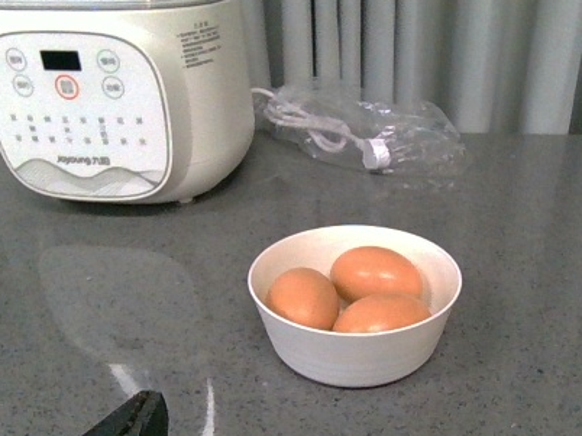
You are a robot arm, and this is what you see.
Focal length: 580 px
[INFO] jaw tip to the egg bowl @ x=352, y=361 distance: 18 centimetres
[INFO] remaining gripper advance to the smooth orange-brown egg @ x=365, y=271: 22 centimetres
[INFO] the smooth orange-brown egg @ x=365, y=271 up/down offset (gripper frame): down by 10 centimetres
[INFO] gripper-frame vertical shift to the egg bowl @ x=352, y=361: down by 11 centimetres
